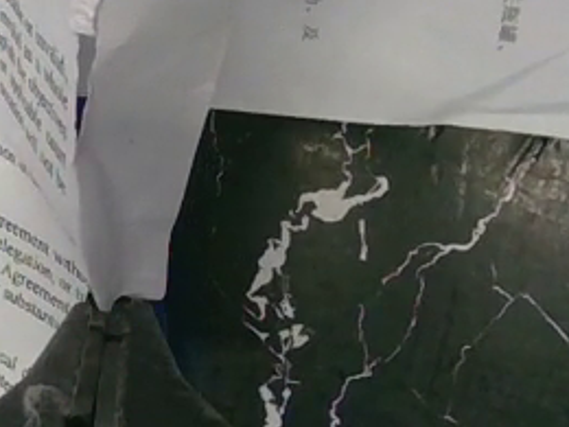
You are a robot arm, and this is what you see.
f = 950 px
**Question:** What is the Euclidean distance between the surface at (556, 423) and the surface at (281, 20) (cm)?
**Answer:** 12.8

**Question:** What is the distance between the camera and the surface at (281, 20) (cm)?
**Answer:** 22.7

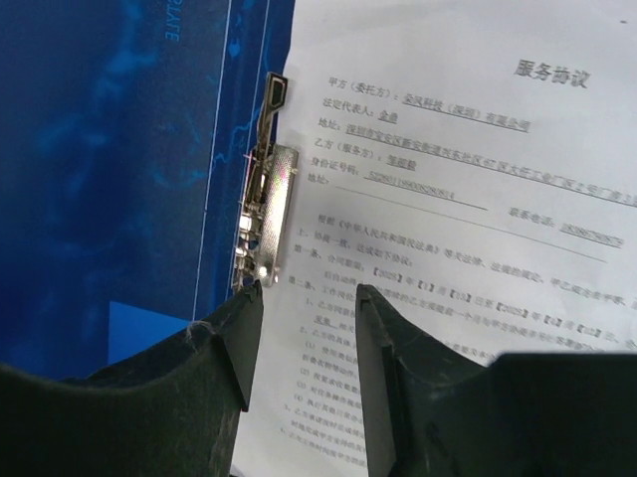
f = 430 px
**Question:** What is the Euclidean distance between the surface at (12, 67) and the files at pixel (504, 199) (cm)?
**Answer:** 27.1

**Question:** What is the distance between the camera and the surface at (417, 311) (cm)?
**Answer:** 21.5

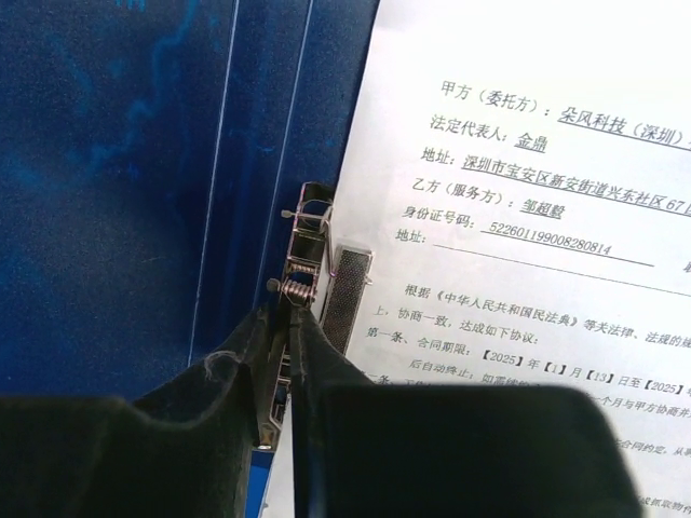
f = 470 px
**Question:** What is the Euclidean distance between the files at pixel (556, 216) and the surface at (560, 173) (cm)?
**Answer:** 1.3

**Question:** What is the distance between the camera and the files at pixel (556, 216) (cm)?
**Answer:** 14.8

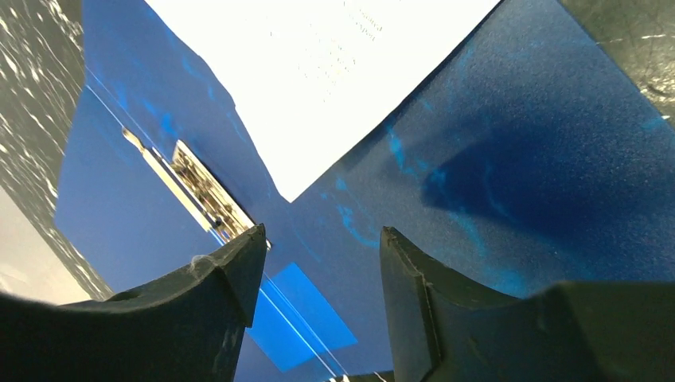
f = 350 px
**Question:** What is the Euclidean distance between the folder at pixel (518, 159) and the surface at (127, 212) (cm)?
**Answer:** 35.4

**Question:** What is the distance between the camera and the folder at pixel (518, 159) (cm)?
**Answer:** 12.9

